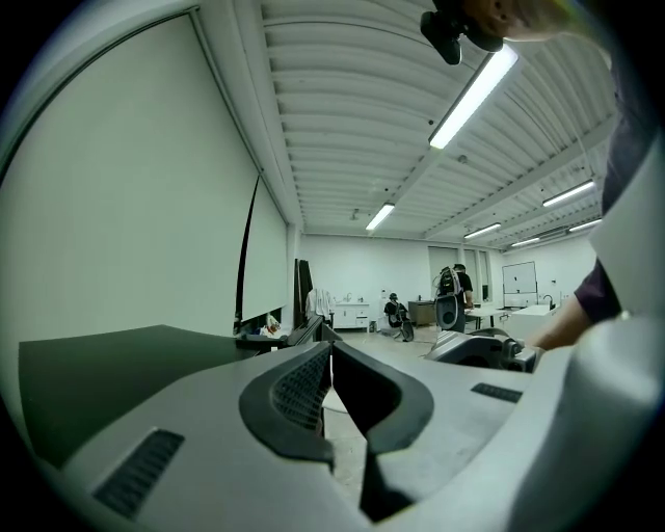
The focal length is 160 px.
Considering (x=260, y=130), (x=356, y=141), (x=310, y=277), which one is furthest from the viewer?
(x=310, y=277)

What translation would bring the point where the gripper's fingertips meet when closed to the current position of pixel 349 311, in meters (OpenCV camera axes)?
(0.472, 1.136, 3.833)

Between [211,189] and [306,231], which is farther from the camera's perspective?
[306,231]

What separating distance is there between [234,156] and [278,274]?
197.7 cm

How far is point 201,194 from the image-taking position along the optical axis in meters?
0.824

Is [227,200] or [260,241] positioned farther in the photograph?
[260,241]

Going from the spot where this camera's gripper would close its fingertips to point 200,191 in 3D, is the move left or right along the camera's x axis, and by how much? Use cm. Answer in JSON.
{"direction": "left", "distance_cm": 87.7}

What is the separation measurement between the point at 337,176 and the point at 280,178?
0.917 m

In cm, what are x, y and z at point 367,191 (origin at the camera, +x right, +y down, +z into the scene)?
(67.3, -137.0, 271.9)

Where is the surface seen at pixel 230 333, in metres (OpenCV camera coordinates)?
(-0.989, 0.667, 1.316)

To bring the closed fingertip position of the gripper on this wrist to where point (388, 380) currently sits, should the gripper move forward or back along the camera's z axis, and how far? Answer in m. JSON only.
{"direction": "back", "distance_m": 0.050}

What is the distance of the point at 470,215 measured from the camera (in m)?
2.812

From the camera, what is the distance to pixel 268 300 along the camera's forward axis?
2.172m

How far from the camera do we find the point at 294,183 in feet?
8.145

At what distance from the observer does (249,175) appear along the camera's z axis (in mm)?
1490

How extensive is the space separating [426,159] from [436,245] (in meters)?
3.632

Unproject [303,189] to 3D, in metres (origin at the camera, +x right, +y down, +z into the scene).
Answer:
(-0.496, -1.390, 2.691)

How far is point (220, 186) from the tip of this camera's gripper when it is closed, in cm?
145.5

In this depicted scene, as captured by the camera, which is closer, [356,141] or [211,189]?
[211,189]

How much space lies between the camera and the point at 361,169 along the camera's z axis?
2156 millimetres

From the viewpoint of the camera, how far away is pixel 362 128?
4.686 ft

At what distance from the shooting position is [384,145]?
1.659 metres

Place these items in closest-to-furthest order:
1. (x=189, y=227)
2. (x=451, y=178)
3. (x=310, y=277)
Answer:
1. (x=189, y=227)
2. (x=451, y=178)
3. (x=310, y=277)

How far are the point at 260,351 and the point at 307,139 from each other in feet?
7.163

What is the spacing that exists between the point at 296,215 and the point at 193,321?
287.7 cm

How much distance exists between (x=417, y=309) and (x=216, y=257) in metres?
4.625

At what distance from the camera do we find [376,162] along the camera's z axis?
196.8cm
